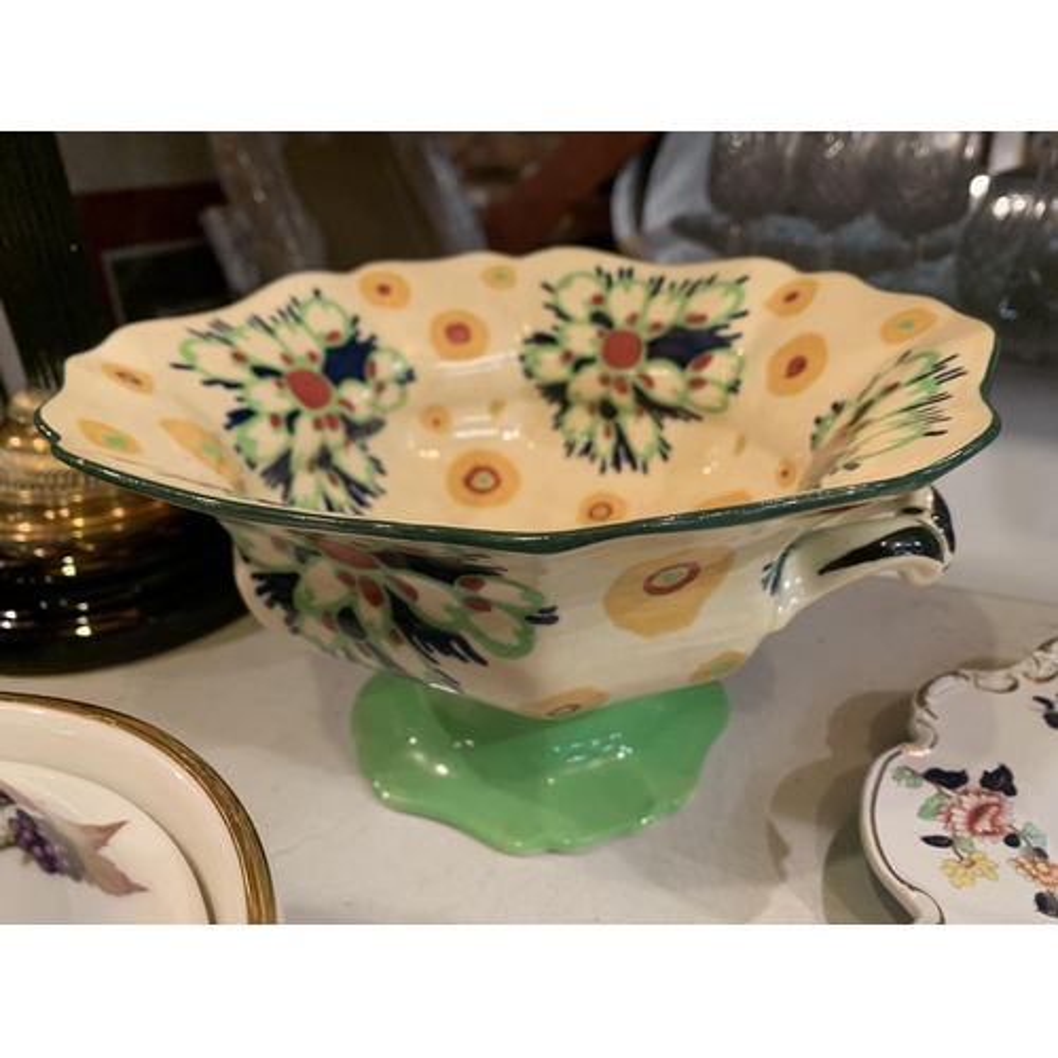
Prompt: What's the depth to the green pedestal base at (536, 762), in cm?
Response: roughly 37.9cm

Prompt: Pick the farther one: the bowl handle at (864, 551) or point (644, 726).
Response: point (644, 726)

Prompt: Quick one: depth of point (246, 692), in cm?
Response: roughly 42.2cm

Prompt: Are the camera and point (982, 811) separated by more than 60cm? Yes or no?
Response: no

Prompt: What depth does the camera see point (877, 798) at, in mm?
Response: roughly 346mm

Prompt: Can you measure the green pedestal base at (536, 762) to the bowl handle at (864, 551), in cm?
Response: roughly 11.8cm

